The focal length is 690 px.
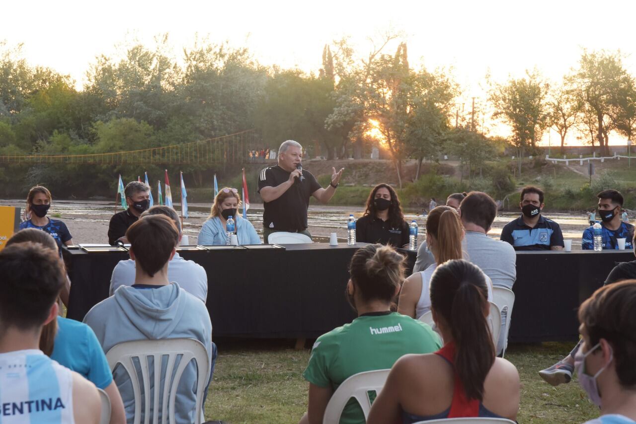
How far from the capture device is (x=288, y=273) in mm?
6406

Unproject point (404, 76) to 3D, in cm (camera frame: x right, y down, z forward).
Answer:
(650, -1022, 5169)

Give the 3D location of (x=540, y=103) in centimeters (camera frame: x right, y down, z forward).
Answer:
(1583, -777, 4878)

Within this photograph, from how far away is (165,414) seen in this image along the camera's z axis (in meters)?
3.01

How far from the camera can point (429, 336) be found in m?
2.68

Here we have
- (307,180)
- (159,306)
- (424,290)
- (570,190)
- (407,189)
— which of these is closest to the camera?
(159,306)

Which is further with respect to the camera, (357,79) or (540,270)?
(357,79)

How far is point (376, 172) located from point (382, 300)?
52.1m

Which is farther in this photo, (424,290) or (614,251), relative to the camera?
(614,251)

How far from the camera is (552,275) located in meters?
6.59

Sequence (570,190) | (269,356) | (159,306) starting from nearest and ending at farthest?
(159,306) → (269,356) → (570,190)

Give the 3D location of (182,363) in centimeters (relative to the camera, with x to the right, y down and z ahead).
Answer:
(-60, 66, 300)

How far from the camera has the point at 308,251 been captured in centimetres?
641

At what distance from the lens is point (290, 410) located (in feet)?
16.0

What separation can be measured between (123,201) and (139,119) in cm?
4560

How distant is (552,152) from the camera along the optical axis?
180 ft

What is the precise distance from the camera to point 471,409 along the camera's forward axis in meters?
2.10

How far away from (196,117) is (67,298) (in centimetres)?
6226

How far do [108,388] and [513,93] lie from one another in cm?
4826

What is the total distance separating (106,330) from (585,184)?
131ft

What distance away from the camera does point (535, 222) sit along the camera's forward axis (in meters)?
7.04

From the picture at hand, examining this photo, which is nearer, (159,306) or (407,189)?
(159,306)

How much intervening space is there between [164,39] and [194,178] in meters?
17.6
